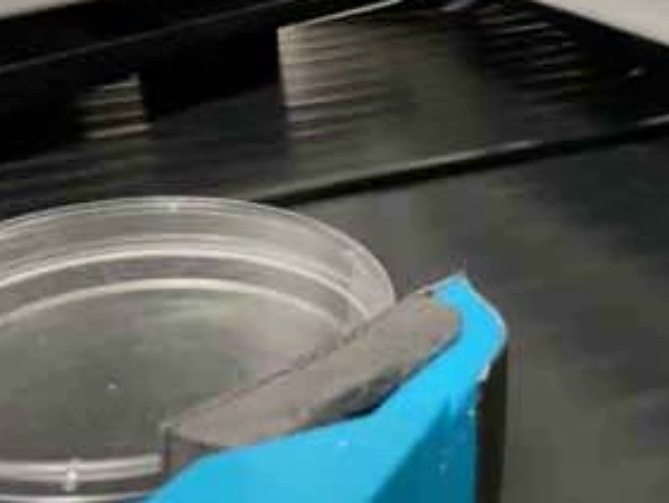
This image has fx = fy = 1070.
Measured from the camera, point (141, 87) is 374mm away.
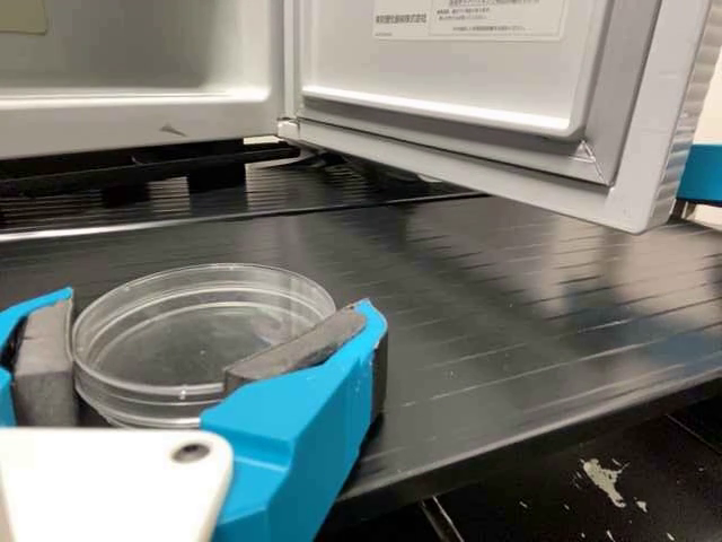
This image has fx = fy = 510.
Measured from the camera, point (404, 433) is 166mm away.
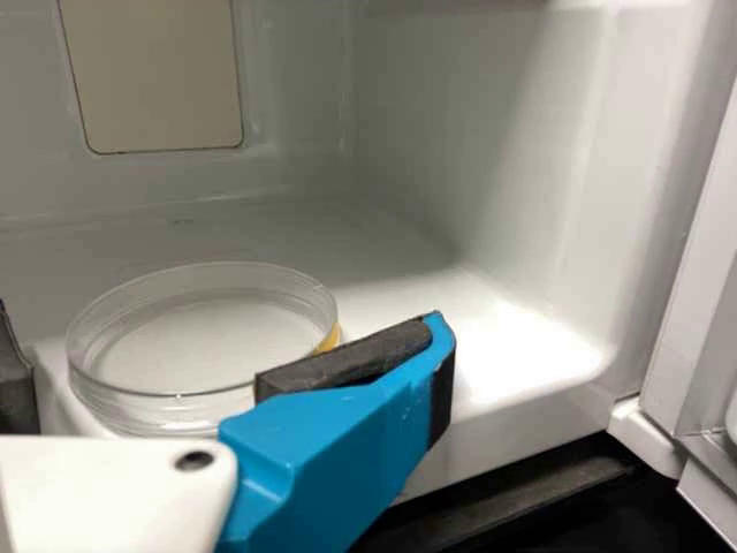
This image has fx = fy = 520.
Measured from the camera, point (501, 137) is 244mm away.
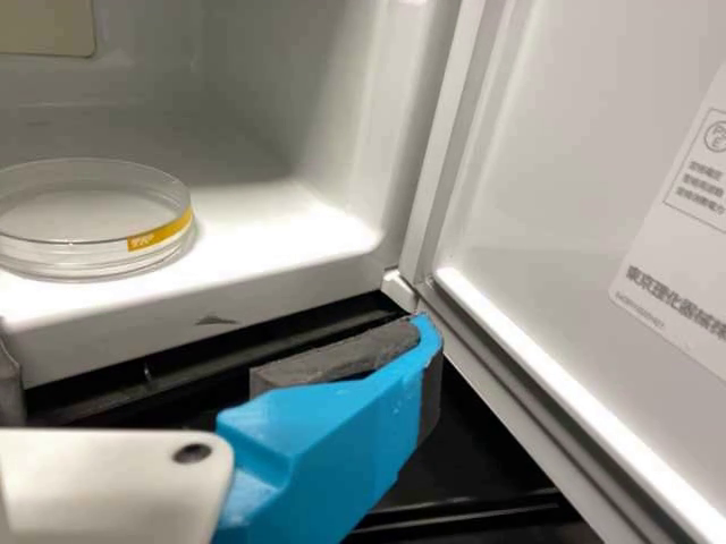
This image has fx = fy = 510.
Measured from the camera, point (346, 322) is 310mm away.
